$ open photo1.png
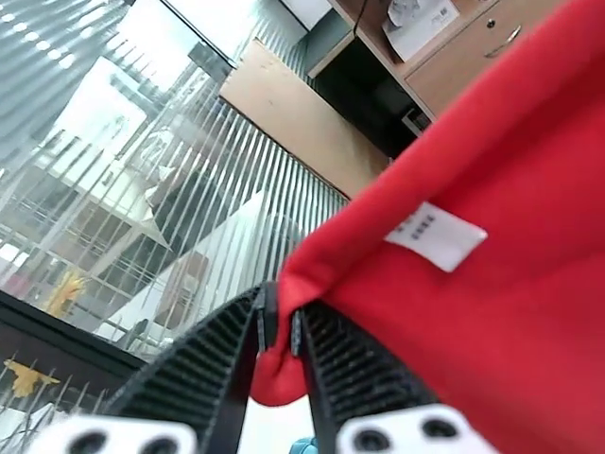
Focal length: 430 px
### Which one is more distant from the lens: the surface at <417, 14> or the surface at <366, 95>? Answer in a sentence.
Of the surface at <417, 14> and the surface at <366, 95>, the more distant from the viewpoint is the surface at <366, 95>.

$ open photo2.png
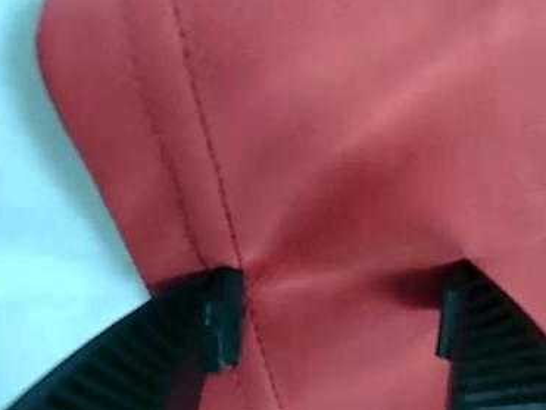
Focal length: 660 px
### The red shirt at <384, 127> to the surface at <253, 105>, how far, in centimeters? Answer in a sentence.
The red shirt at <384, 127> and the surface at <253, 105> are 2.3 cm apart.

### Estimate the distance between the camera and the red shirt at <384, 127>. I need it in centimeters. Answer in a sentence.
Relative to the camera, the red shirt at <384, 127> sits at a depth of 11.4 cm.

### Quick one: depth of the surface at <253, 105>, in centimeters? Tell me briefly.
The surface at <253, 105> is at a depth of 11.0 cm.

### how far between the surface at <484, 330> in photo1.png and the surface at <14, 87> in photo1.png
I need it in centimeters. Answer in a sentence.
As the crow flies, the surface at <484, 330> in photo1.png to the surface at <14, 87> in photo1.png is 101.6 cm.

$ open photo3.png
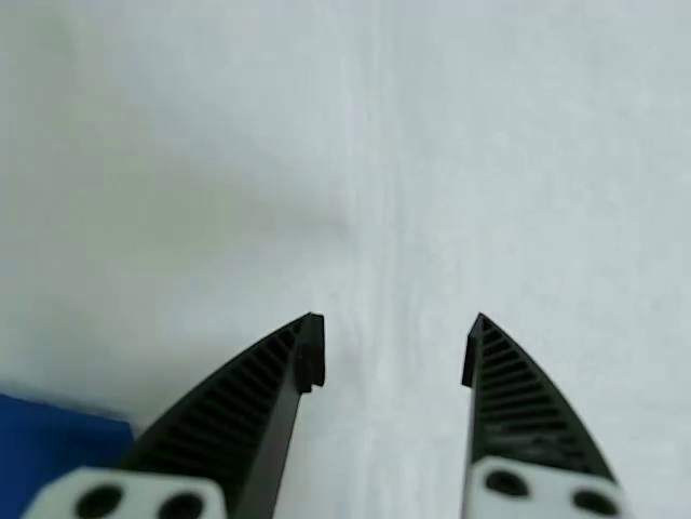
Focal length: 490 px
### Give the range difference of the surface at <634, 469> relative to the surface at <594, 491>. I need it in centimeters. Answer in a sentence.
From the camera, the surface at <634, 469> is more distant than the surface at <594, 491> by 10.6 cm.

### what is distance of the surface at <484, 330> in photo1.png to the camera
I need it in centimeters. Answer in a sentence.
Seen from the camera, the surface at <484, 330> in photo1.png lies at a depth of 13.8 cm.

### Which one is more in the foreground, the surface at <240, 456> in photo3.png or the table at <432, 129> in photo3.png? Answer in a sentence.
Looking at the surface at <240, 456> in photo3.png and the table at <432, 129> in photo3.png, what sits nearer the lens is the surface at <240, 456> in photo3.png.

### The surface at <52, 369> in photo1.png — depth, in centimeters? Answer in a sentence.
The distance between the lens and the surface at <52, 369> in photo1.png is 57.9 cm.

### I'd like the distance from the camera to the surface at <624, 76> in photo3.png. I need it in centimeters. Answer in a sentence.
In camera coordinates, the surface at <624, 76> in photo3.png has a depth of 15.7 cm.

